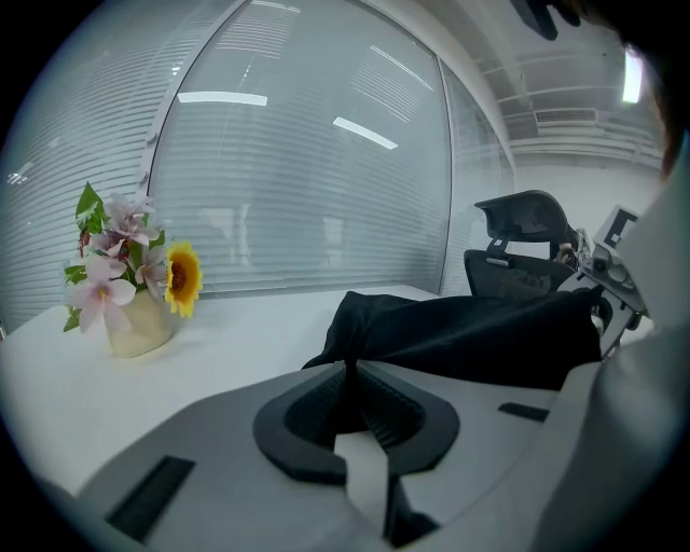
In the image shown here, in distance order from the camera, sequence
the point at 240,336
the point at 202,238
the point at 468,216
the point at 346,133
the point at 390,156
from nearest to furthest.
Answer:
the point at 240,336
the point at 202,238
the point at 346,133
the point at 390,156
the point at 468,216

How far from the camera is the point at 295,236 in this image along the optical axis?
0.404 meters

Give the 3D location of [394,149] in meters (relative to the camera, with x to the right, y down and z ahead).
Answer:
(0.165, -0.456, 0.478)

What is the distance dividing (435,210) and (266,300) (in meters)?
0.735

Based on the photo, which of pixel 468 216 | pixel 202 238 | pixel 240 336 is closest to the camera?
pixel 240 336

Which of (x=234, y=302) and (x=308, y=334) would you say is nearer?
(x=308, y=334)

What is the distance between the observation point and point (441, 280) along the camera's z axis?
2.571 ft

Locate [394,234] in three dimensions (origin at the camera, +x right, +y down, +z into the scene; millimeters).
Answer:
(167, -154, 562)

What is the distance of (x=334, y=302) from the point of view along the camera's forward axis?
1.262 feet

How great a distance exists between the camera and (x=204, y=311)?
25.1cm

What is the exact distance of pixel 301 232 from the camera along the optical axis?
409mm

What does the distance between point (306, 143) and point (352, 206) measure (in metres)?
0.216

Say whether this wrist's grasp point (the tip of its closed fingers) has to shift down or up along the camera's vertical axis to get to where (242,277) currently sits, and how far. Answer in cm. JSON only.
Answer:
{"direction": "up", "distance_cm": 5.2}

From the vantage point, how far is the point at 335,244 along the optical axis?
0.465 metres

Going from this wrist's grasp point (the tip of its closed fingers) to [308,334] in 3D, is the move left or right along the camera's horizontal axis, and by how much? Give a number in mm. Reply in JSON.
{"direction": "left", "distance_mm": 68}

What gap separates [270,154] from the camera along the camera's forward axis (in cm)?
31.8

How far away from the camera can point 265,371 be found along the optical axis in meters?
0.153

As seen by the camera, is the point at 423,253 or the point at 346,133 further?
the point at 423,253

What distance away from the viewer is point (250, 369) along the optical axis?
5.89 inches

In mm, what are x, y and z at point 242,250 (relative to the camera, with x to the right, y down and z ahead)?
(-252, -63, 345)

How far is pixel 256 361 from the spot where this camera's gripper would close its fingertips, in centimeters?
13.5

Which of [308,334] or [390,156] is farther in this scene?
[390,156]

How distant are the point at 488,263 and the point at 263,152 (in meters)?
0.754

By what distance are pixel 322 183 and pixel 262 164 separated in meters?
0.162

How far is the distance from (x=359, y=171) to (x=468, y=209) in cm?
75.5

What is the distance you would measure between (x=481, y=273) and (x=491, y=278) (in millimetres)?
55

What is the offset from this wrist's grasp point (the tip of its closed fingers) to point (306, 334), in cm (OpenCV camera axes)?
(-7.1, 3.6, 12.9)
